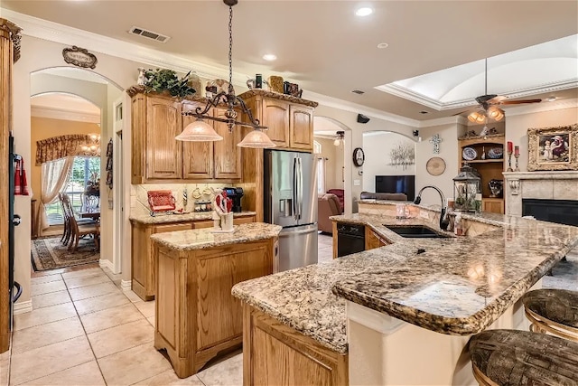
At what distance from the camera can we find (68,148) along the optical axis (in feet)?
23.8

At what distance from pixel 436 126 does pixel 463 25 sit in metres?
5.05

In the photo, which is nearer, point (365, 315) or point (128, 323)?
point (365, 315)

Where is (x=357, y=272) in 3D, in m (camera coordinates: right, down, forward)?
(0.32, 0.38, 1.48)

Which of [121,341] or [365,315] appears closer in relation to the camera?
[365,315]

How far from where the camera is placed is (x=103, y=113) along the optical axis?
4.68 metres

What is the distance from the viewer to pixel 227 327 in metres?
2.29

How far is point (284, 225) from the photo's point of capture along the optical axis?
429cm

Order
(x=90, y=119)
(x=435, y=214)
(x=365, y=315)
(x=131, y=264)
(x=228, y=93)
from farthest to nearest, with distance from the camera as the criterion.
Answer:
(x=90, y=119), (x=131, y=264), (x=435, y=214), (x=228, y=93), (x=365, y=315)

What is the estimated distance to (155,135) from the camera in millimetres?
3629

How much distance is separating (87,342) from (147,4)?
2.90 m

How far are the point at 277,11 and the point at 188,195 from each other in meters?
2.53

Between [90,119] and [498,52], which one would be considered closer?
[498,52]

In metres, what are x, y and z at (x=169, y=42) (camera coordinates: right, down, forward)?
(-1.34, -1.68, 3.51)

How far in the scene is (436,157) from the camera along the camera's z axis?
25.9 feet

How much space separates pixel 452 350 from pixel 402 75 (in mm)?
4338

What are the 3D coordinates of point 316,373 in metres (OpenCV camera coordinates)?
(0.09, 0.58, 1.00)

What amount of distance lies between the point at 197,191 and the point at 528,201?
20.5 feet

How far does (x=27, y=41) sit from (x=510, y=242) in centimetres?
420

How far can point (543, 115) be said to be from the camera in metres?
6.21

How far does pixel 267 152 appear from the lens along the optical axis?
4.21m

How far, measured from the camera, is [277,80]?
4.40 meters

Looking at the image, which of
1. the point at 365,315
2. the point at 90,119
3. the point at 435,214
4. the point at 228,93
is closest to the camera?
the point at 365,315
